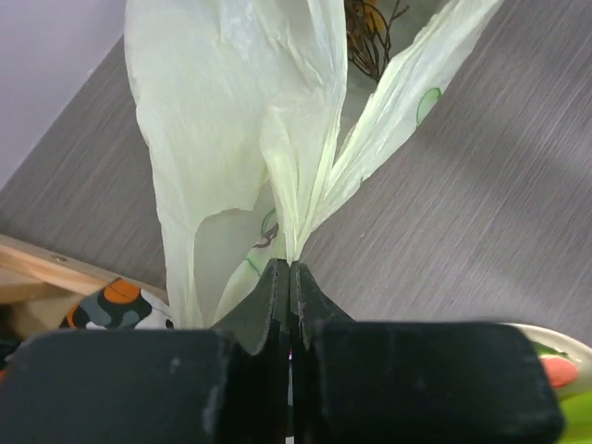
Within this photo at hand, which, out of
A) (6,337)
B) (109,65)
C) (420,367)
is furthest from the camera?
(109,65)

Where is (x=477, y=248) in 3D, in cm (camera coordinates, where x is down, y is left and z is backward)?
(2.1, -15.9, -31.8)

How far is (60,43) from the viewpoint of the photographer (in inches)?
13.36

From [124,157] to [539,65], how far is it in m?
0.41

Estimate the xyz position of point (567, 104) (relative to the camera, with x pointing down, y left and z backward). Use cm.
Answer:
(-10.9, -24.8, -32.8)

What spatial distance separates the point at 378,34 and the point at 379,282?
0.780 ft

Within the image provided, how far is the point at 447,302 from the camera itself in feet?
1.03

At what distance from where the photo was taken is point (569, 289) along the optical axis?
1.003 feet

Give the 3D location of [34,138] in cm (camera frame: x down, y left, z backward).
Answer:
(-8.9, 27.2, -37.2)

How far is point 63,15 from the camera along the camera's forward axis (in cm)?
32.7

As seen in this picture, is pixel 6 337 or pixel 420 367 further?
pixel 6 337

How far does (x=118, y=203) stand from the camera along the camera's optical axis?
35.8 centimetres

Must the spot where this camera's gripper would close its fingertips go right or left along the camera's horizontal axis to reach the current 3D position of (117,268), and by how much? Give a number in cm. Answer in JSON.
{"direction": "left", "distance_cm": 16.9}

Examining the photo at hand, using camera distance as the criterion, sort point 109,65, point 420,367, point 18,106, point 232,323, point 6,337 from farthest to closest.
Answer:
1. point 109,65
2. point 18,106
3. point 6,337
4. point 232,323
5. point 420,367

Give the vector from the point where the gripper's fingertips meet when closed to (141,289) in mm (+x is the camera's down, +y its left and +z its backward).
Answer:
(34, 120, -138)

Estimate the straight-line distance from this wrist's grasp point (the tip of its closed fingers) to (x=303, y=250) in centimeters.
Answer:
18.5

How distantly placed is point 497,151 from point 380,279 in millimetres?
159

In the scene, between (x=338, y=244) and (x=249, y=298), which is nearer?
(x=249, y=298)

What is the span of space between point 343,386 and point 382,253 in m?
0.30

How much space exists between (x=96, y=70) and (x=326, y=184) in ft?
1.15

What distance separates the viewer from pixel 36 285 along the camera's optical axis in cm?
28.8

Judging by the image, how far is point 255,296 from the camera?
10.5 cm

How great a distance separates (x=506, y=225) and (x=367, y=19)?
234 mm

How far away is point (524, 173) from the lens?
323 mm

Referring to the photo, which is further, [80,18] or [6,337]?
[80,18]

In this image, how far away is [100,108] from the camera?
376mm

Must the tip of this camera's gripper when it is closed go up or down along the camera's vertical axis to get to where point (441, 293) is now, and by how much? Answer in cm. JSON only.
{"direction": "down", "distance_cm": 4.3}
